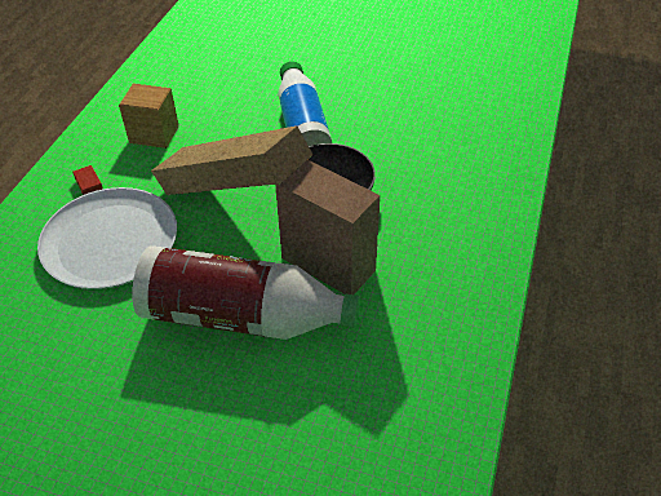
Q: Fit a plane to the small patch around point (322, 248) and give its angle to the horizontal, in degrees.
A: roughly 90°
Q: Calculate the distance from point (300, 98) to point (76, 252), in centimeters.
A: roughly 31.1 cm
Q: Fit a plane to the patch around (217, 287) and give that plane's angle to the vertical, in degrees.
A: roughly 60°
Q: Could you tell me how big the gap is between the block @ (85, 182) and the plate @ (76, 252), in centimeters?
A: roughly 0.5 cm
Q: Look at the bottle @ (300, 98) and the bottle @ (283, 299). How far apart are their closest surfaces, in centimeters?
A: roughly 19.2 cm
